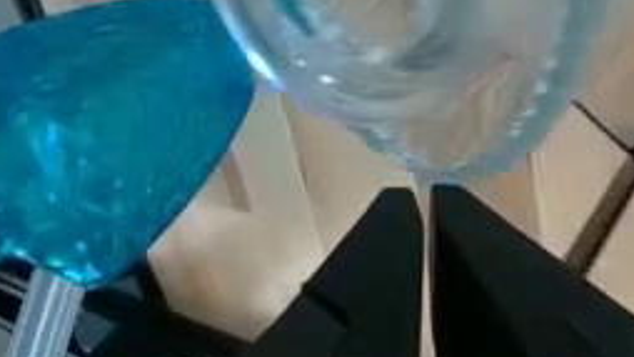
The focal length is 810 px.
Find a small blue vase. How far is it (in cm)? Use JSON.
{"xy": [81, 111], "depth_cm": 23.9}
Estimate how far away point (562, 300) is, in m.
0.071
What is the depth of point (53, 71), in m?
0.244
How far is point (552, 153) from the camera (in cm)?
23.9
